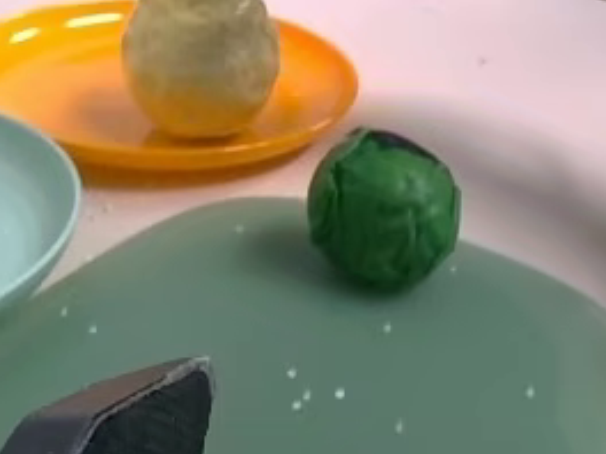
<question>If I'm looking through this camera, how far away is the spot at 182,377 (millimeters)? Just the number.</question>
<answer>93</answer>
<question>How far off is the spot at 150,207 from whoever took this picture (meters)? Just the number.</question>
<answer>0.400</answer>
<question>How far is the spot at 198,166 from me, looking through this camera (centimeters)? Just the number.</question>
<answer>41.4</answer>
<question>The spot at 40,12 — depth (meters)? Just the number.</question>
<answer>0.529</answer>
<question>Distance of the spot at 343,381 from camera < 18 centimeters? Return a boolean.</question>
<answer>False</answer>
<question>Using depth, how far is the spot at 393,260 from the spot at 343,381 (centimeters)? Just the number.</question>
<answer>5.4</answer>
